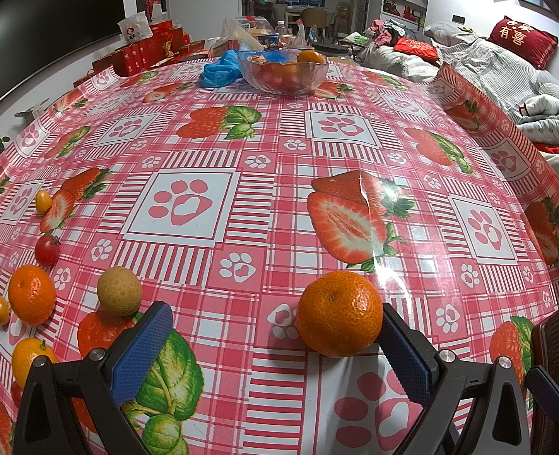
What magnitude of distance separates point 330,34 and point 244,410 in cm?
447.1

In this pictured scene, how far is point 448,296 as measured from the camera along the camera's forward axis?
4.04 inches

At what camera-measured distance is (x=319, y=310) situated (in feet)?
0.253

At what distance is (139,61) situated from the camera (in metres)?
1.325

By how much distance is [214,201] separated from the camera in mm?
139

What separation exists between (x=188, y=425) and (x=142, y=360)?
1.33 inches

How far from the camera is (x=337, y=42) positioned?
66.50 inches

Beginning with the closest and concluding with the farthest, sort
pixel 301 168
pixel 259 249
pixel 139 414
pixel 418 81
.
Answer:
1. pixel 139 414
2. pixel 259 249
3. pixel 301 168
4. pixel 418 81

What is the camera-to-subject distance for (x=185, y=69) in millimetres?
344

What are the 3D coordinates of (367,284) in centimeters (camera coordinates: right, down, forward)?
(3.3, 2.1, 8.2)

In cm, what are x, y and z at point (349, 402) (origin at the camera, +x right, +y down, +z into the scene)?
(2.9, 7.1, 7.5)

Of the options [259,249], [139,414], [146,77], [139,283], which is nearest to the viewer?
[139,414]

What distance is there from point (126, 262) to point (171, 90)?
0.932ft

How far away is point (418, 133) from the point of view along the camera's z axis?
215 mm

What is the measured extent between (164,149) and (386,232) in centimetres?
17.7

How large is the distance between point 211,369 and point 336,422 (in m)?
0.056

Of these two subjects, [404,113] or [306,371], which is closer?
[306,371]

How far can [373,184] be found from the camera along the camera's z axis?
15.4 cm

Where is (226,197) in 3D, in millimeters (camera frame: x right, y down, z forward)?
(-32, -18, 141)

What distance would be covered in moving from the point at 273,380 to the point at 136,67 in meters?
2.125

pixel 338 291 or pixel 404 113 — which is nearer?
pixel 338 291

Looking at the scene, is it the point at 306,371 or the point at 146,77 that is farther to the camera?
the point at 146,77

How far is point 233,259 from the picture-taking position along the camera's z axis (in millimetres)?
115
